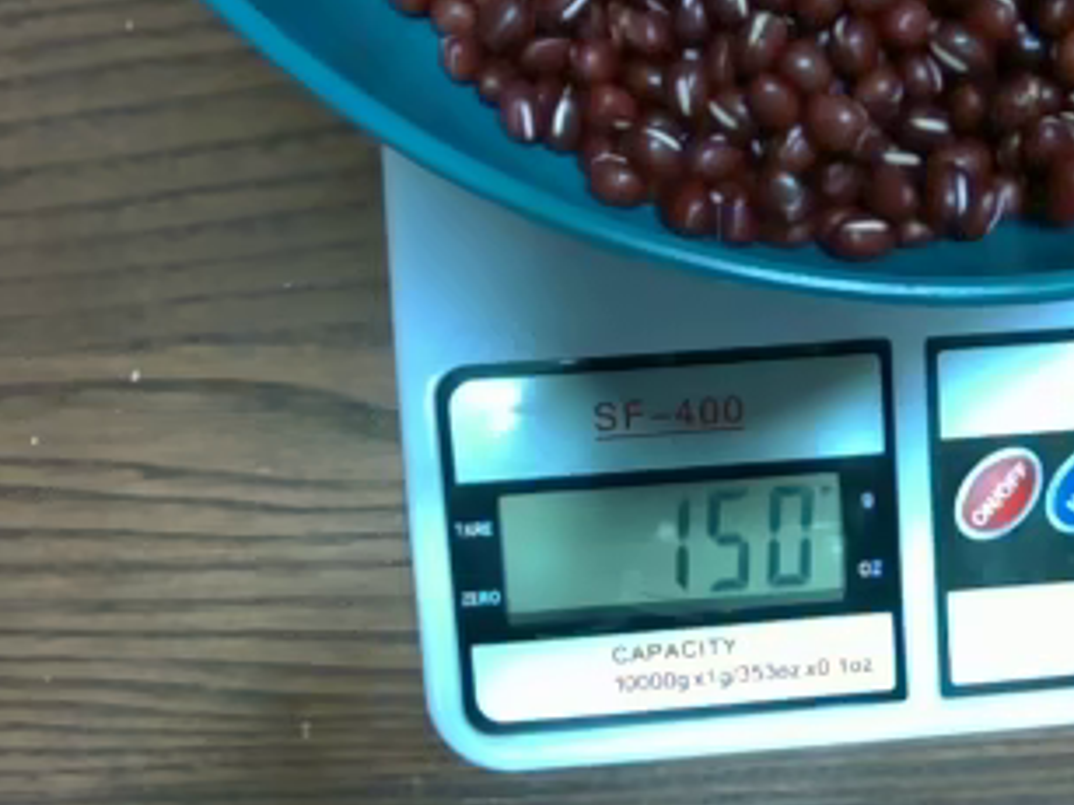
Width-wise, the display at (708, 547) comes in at two centimetres.
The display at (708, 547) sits seventeen centimetres from the camera.
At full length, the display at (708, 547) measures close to five centimetres.
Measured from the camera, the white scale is eighteen centimetres away.
